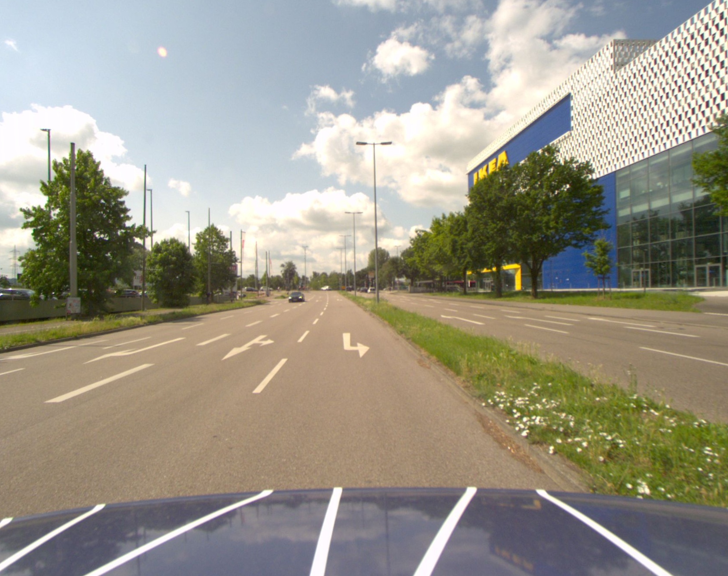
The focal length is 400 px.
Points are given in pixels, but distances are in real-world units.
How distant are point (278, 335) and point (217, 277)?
37086 mm

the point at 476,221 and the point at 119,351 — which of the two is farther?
the point at 476,221

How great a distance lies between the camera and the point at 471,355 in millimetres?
8407

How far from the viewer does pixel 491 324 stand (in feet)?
54.9

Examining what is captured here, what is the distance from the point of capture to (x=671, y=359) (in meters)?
9.09

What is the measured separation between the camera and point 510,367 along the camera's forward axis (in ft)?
20.4

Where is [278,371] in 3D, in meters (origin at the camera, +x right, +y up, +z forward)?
(-1.82, -1.74, 8.14)

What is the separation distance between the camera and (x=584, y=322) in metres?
19.0

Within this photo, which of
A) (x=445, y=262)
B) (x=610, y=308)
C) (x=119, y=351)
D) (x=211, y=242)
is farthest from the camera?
(x=445, y=262)

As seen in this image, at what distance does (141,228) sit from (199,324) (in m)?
9.73

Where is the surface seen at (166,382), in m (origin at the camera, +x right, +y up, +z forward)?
(-3.82, -1.80, 7.34)

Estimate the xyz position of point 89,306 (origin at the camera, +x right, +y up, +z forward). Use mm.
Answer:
(-17643, -1178, 24183)

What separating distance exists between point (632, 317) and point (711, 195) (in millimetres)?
9701

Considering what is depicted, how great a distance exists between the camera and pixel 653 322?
753 inches

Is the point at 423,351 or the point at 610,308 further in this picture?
the point at 610,308

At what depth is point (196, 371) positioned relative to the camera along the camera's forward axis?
8.27 m

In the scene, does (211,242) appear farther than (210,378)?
Yes

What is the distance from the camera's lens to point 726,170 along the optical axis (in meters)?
22.3

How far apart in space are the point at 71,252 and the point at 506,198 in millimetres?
34363

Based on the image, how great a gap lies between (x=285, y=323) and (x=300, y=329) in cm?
294

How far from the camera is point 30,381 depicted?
24.9ft

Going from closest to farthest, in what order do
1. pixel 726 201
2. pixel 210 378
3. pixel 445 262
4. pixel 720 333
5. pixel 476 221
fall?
pixel 210 378, pixel 720 333, pixel 726 201, pixel 476 221, pixel 445 262

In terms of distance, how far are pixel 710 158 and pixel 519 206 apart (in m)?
14.6
